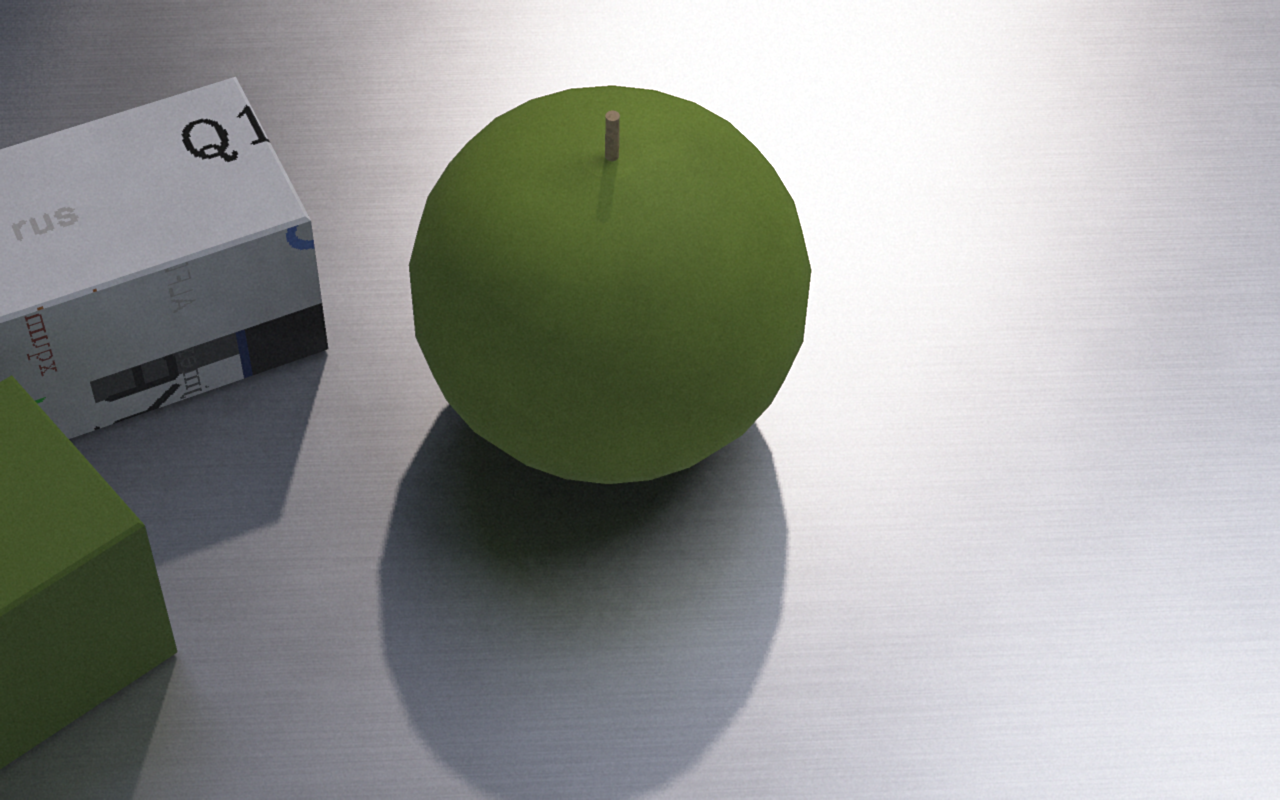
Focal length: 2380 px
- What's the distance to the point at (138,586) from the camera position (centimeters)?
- About 41.6 cm
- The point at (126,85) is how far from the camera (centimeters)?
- About 52.8 cm
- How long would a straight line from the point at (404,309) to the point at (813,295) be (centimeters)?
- About 8.5 cm
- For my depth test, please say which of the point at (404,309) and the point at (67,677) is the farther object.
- The point at (404,309)
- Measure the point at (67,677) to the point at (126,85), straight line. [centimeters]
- About 16.2 cm
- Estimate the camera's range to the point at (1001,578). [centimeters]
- About 45.3 cm
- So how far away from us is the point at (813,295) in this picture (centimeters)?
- About 49.5 cm
